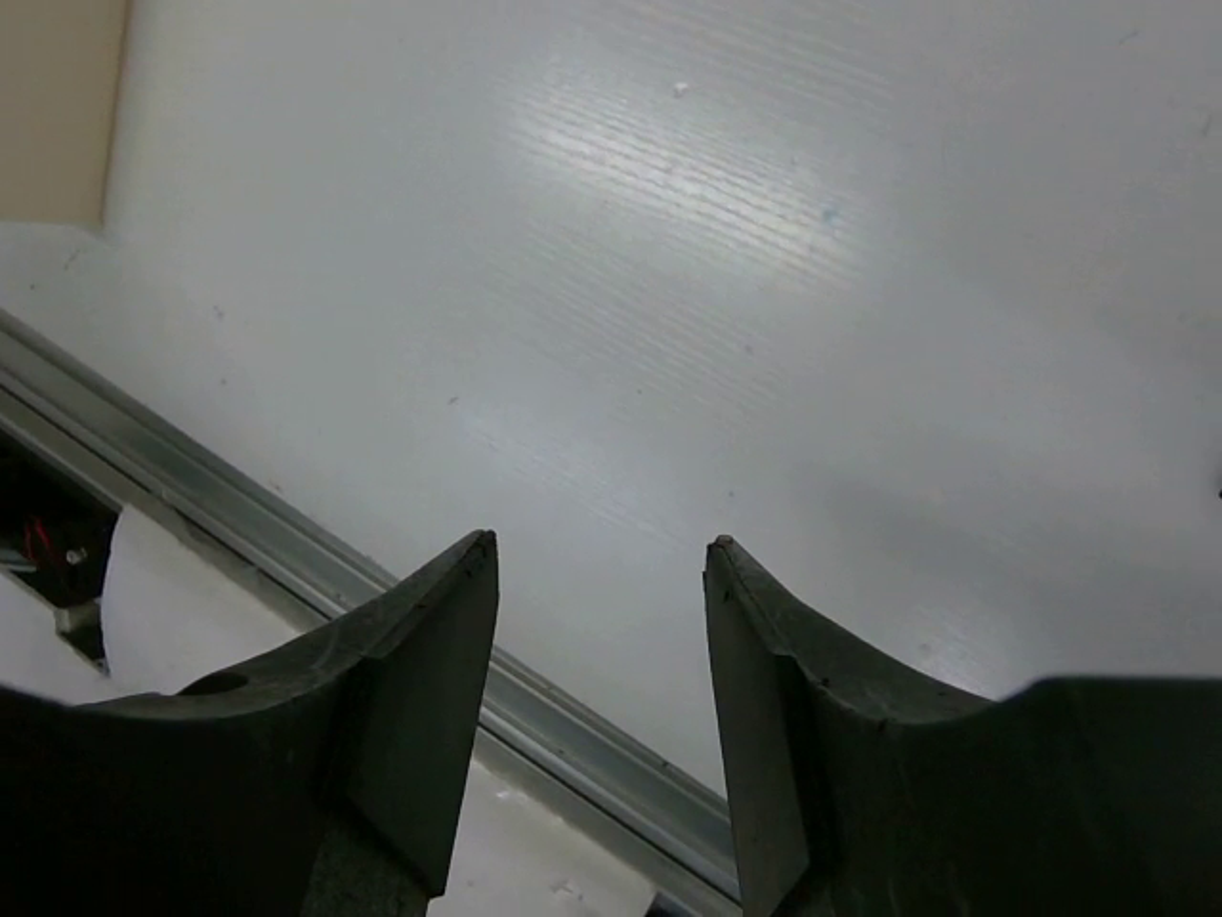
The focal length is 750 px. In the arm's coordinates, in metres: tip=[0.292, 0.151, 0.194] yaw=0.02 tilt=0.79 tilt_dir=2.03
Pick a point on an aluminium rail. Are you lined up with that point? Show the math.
Aluminium rail: pixel (289, 554)
Spot straight below the gripper: (785, 432)
Error right in the picture ≈ -0.290 m
Error up in the picture ≈ -0.090 m
Picture right, in the arm's axes = (cos(yaw), sin(yaw)) = (cos(0.02), sin(0.02)) = (1.000, 0.020)
Picture up, in the arm's axes = (-sin(yaw), cos(yaw)) = (-0.020, 1.000)
Move = error right · picture right + error up · picture up = -0.290 · (1.000, 0.020) + (-0.090) · (-0.020, 1.000) = (-0.288, -0.096) m
Target = tip + move = (0.292, 0.151) + (-0.288, -0.096) = (0.004, 0.055) m
Distance to move = √((-0.288)² + (-0.096)²) = 0.304 m
Lined up (within 0.02 m)? 0.304 ≥ 0.02, so no
